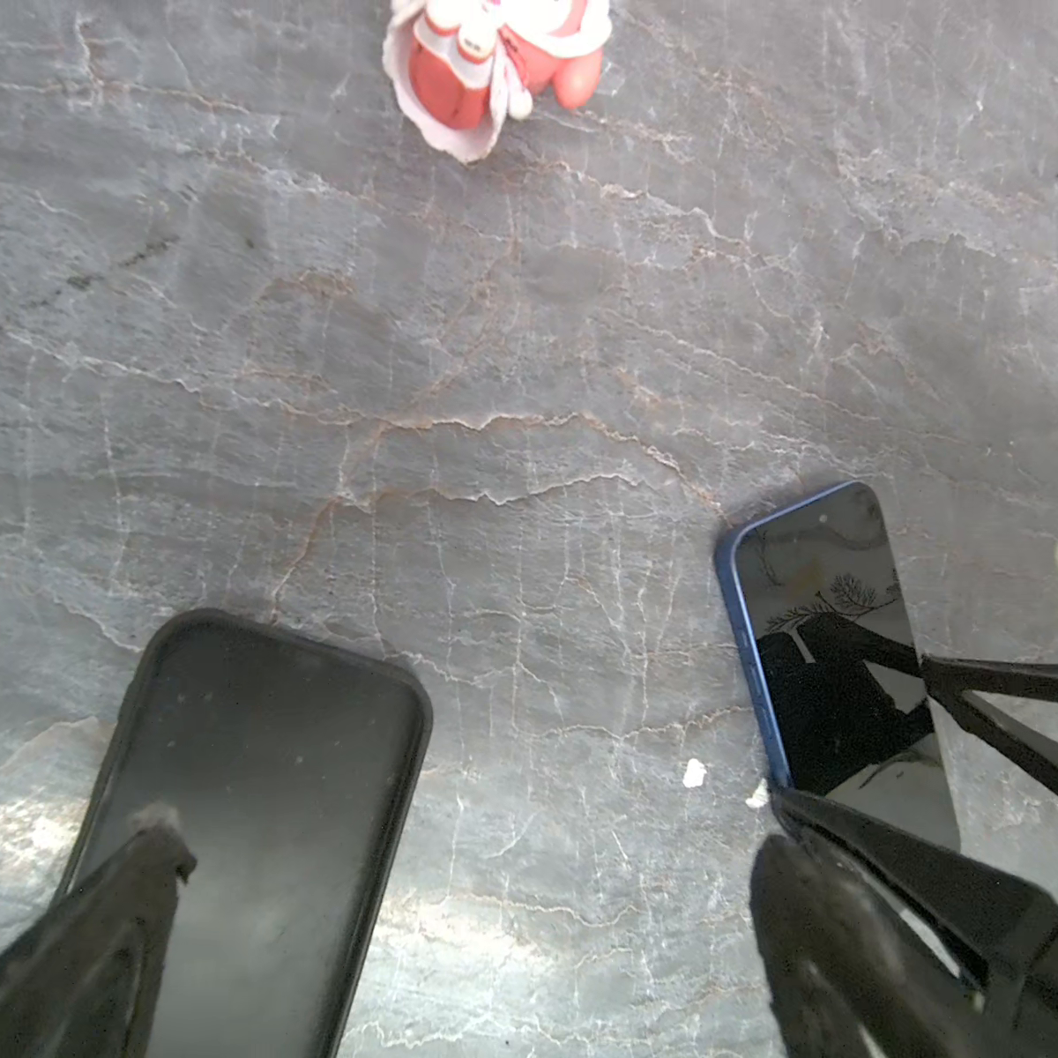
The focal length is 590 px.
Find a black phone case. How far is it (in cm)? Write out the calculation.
Position in the image: (271, 733)
Edges: (90, 804), (382, 892)
Apparent size = sqrt((382 - 90)^2 + (892 - 804)^2) = 305 px
Real size: about 7.6 cm
Depth = focal length * real size / apparent size = 590 * 7.6 / 305 = 14.7 cm
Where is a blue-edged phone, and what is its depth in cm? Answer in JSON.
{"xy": [807, 570], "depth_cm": 20.6}
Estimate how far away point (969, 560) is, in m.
0.249
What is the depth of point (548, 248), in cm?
18.9
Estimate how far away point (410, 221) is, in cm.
17.4
